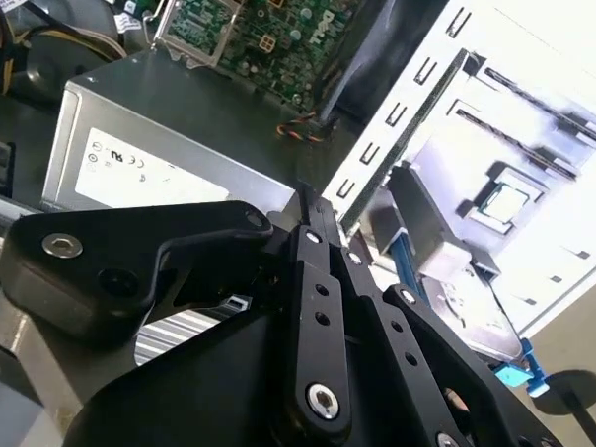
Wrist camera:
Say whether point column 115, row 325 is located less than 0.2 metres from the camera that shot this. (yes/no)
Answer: Yes.
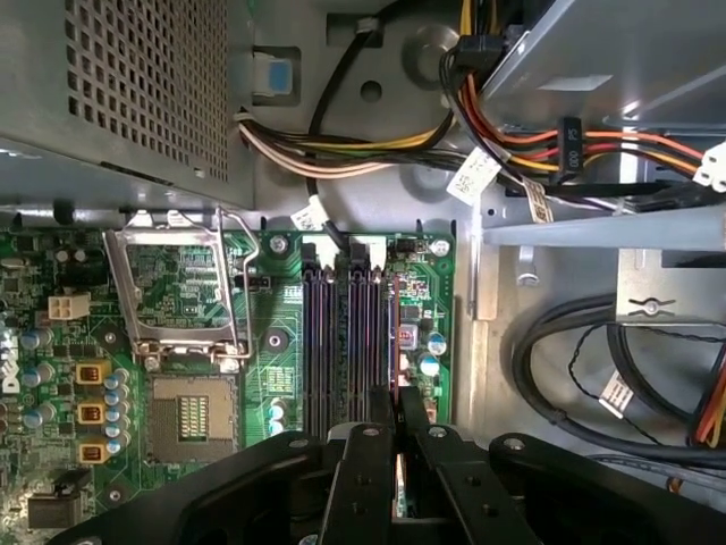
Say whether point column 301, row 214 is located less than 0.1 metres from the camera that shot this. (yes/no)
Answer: No.
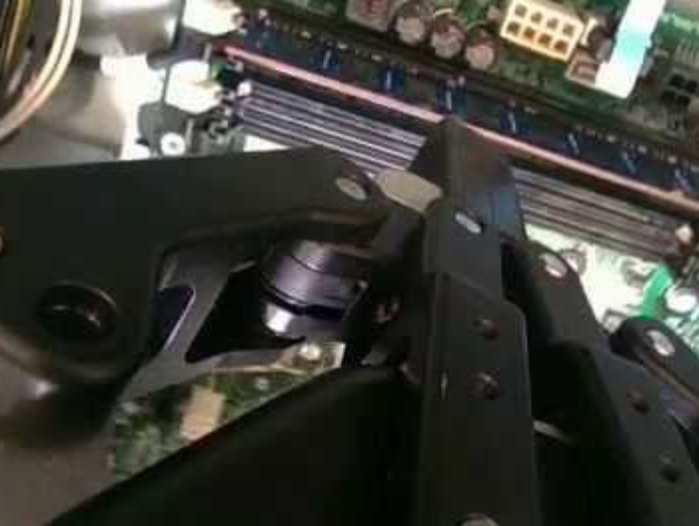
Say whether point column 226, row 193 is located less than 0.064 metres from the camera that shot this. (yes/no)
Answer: No.
